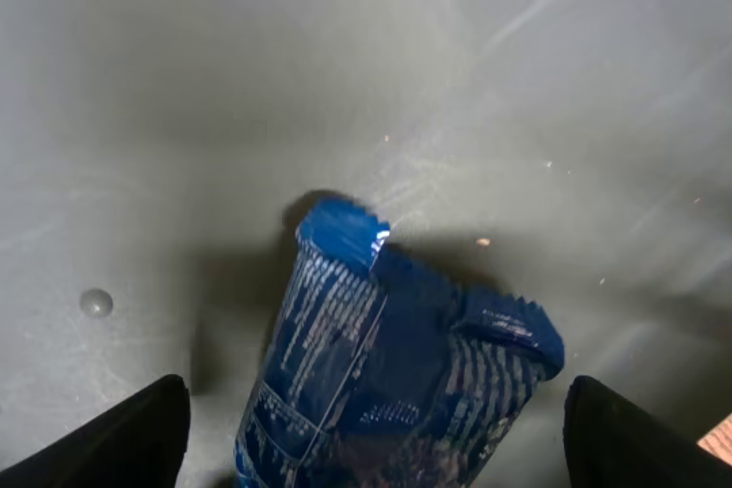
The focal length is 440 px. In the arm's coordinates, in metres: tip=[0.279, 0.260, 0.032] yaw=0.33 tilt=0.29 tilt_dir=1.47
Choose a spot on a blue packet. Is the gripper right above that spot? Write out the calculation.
Blue packet: at (412, 357)
Spot straight below the gripper: (366, 401)
Error right in the picture ≈ 0.008 m
Error up in the picture ≈ 0.015 m
Picture right, in the arm's axes = (cos(yaw), sin(yaw)) = (cos(0.33), sin(0.33)) = (0.946, 0.324)
Picture up, in the arm's axes = (-sin(yaw), cos(yaw)) = (-0.324, 0.946)
Move = error right × picture right + error up × picture up = 0.008 × (0.946, 0.324) + 0.015 × (-0.324, 0.946) = (0.003, 0.017) m
Goal = tip + move = (0.279, 0.260) + (0.003, 0.017) = (0.282, 0.277) m
Distance to move = √(0.003² + 0.017²) = 0.017 m
Lined up (within 0.02 m)? 0.017 < 0.02, so yes
